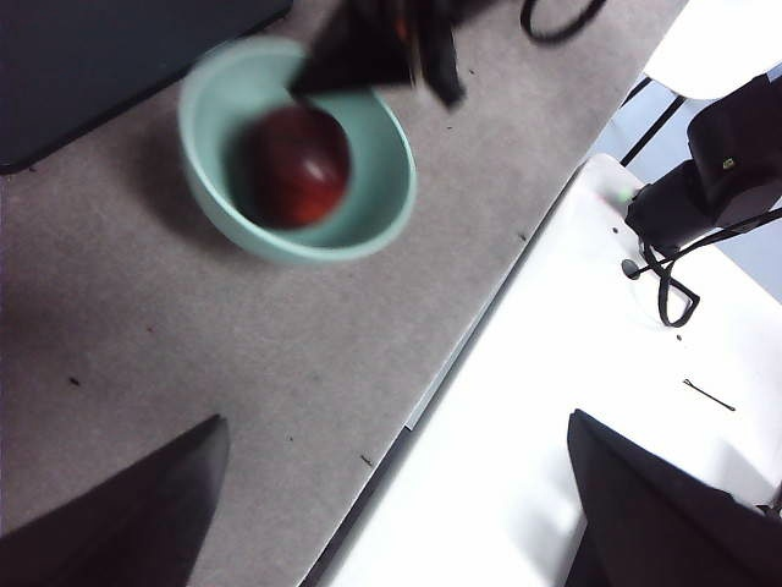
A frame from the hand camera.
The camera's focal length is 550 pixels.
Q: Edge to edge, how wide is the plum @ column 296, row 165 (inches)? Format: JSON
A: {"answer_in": 2.3}
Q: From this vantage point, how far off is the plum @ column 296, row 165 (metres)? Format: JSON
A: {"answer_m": 0.301}
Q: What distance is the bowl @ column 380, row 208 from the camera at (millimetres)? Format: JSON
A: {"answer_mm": 343}
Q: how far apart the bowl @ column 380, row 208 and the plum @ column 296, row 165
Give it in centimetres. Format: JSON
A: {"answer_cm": 6.3}
